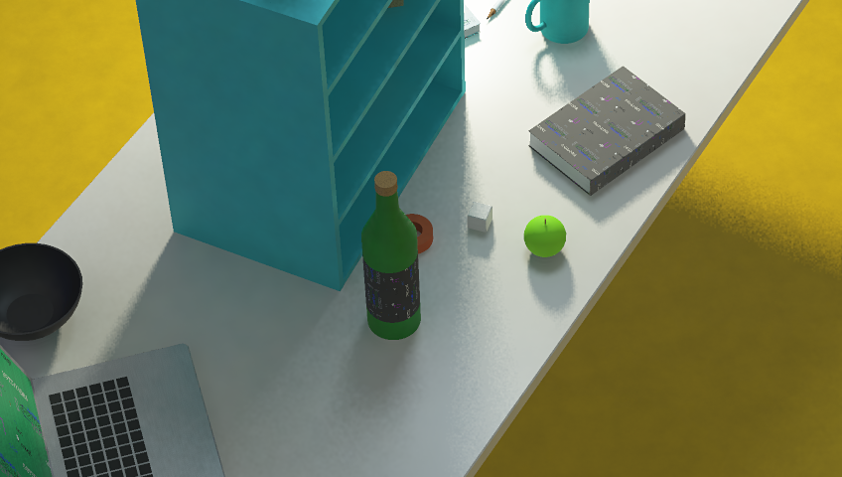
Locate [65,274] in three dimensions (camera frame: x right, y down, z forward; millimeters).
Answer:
(-509, 52, 3561)

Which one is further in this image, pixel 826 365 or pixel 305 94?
pixel 826 365

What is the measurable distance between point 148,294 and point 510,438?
0.900 m

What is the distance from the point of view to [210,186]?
351.7 centimetres

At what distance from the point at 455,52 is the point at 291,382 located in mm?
595

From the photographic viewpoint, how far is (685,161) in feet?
12.154

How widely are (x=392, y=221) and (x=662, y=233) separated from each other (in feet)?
4.175

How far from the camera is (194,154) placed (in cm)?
347.8

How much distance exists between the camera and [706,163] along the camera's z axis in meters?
4.624

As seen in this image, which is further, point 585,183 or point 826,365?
point 826,365

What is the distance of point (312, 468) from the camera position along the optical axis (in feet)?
11.062

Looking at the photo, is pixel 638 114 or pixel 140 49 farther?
pixel 140 49

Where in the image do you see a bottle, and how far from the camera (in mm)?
[390, 264], 3378 mm

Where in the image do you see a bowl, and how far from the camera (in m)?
[37, 290], 3.576 m

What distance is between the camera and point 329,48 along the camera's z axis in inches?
130.20

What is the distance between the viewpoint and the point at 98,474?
3361 millimetres

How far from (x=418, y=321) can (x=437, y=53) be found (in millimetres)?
418

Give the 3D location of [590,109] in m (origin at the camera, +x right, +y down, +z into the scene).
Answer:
(0.254, -0.193, 3.730)

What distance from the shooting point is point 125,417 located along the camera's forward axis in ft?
11.219
